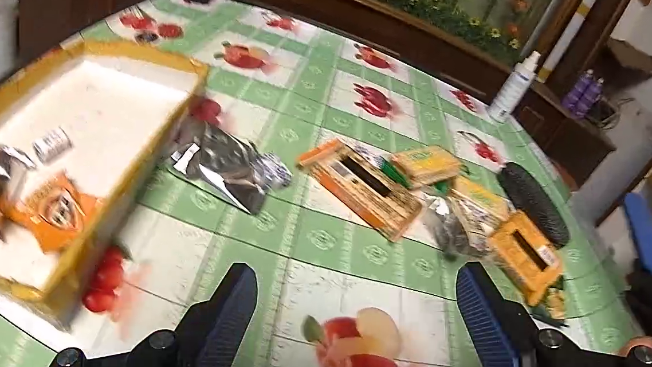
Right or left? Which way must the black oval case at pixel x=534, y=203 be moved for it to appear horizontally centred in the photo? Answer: left
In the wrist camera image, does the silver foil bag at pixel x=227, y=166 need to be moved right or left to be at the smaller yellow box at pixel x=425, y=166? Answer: right
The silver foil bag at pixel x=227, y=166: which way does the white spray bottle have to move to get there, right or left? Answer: left
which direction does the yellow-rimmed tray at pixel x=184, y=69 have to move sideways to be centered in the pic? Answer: right
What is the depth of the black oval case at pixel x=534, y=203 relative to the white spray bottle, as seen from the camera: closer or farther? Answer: closer
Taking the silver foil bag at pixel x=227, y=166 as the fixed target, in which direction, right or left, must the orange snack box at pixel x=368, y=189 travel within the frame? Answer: left
